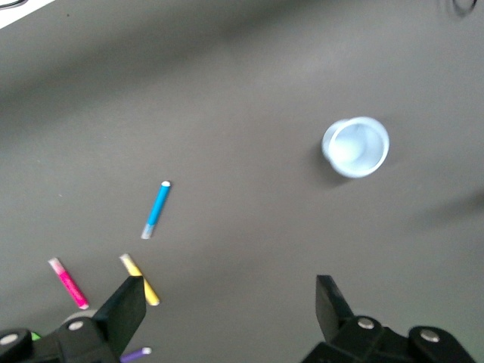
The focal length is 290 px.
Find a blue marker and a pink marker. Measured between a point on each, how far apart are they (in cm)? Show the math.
Blue marker: pixel (155, 213), depth ≈ 59.9 cm
Pink marker: pixel (68, 281), depth ≈ 64.7 cm
Gap across the image ≈ 26.3 cm
Depth gap = 64.7 - 59.9 = 4.8 cm
Total distance = sqrt(gap across the image^2 + depth gap^2) = sqrt(26.3^2 + 4.8^2) = 26.7 cm
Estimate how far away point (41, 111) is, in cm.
58.0
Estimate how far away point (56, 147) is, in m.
0.593
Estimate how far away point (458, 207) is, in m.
0.560
